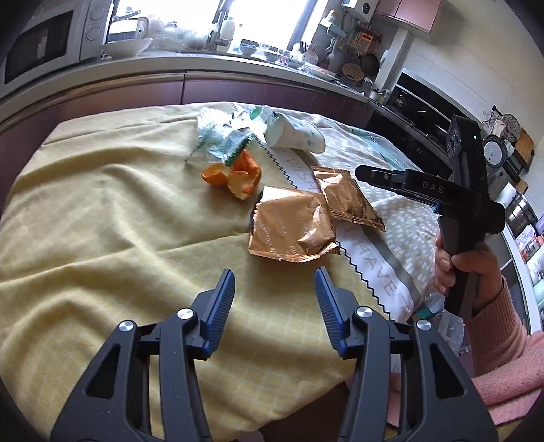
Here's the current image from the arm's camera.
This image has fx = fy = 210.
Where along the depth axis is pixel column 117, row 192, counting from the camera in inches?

That's 6.1 inches.

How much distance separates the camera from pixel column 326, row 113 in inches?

Maybe 42.6 inches.

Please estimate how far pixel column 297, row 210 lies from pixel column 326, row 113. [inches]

44.1 inches

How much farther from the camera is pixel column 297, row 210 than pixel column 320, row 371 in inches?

3.0 inches.

